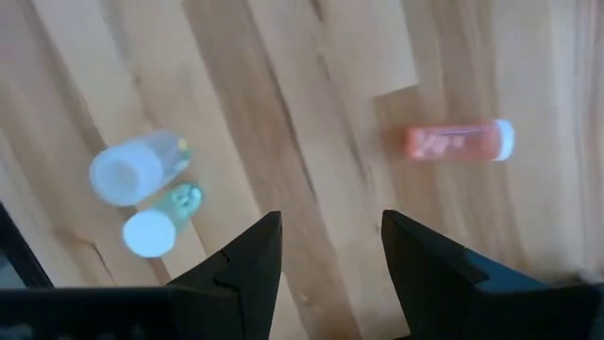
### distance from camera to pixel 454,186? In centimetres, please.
22 centimetres

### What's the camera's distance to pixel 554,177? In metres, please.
0.22 metres

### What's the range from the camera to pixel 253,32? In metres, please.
0.19 metres

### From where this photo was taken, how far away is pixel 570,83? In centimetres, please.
20 centimetres

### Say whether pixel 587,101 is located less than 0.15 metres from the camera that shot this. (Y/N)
N

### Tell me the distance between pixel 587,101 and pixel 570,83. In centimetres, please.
2 centimetres

